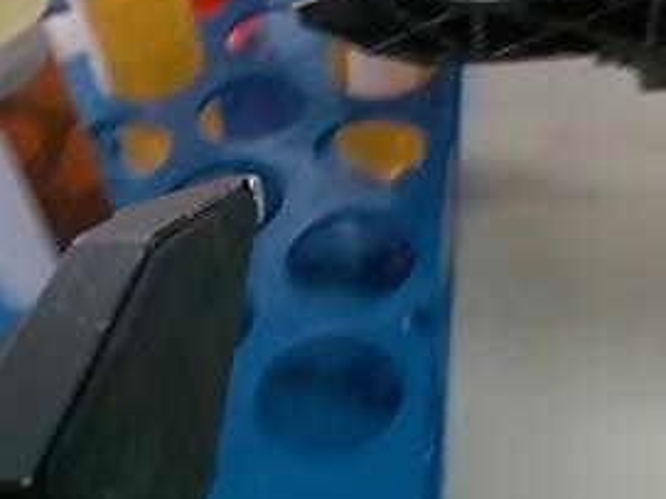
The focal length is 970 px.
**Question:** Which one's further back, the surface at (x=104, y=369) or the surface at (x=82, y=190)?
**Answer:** surface at (x=82, y=190)

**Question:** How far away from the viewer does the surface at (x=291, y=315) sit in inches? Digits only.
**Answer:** 8.2

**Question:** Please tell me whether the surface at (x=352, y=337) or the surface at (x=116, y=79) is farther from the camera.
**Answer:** surface at (x=116, y=79)

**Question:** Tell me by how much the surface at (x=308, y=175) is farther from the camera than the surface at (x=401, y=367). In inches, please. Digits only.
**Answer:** 1.7

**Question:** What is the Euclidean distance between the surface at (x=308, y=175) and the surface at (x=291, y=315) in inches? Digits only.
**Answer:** 1.7

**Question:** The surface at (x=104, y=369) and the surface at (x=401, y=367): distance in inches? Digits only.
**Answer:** 5.1

